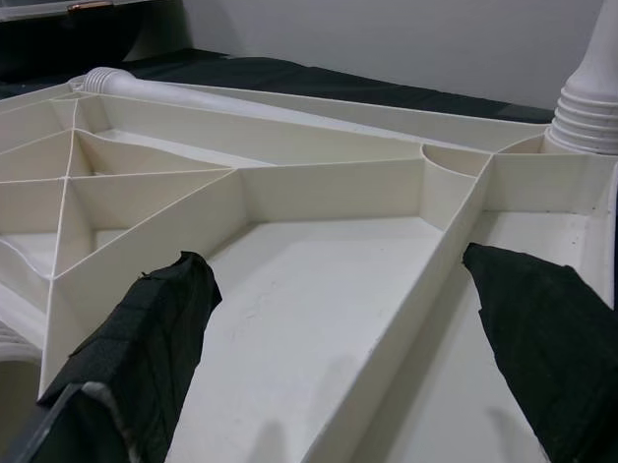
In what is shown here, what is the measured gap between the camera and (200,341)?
3.66 inches

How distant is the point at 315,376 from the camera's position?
150 millimetres

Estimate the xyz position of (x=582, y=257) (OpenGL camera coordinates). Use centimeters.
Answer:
(13.3, -1.2, -19.1)

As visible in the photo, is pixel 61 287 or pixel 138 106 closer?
pixel 61 287

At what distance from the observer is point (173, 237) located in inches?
7.87

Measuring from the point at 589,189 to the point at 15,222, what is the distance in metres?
0.325

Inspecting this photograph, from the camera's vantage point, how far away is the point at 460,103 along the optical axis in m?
0.423

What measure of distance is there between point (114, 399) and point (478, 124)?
250 mm

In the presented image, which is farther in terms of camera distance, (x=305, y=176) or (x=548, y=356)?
(x=305, y=176)

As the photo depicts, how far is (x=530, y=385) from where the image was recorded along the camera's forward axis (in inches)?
2.95

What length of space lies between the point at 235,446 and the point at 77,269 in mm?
97

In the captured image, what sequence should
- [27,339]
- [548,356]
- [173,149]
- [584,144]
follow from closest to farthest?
1. [548,356]
2. [27,339]
3. [584,144]
4. [173,149]

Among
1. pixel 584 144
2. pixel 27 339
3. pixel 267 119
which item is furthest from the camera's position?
pixel 267 119

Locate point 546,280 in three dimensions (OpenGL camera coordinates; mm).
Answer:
(43, -9, -72)

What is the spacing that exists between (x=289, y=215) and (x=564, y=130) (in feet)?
0.510

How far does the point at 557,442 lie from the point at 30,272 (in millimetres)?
195

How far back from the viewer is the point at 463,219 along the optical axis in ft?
0.619

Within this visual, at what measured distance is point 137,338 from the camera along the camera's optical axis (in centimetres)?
6.3

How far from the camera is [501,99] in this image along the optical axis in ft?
1.431

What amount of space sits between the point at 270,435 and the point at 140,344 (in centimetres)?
8.5

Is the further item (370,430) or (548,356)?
(370,430)

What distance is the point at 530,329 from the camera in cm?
7.5

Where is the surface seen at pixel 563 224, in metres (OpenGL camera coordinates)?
(0.139, 0.004, -0.214)
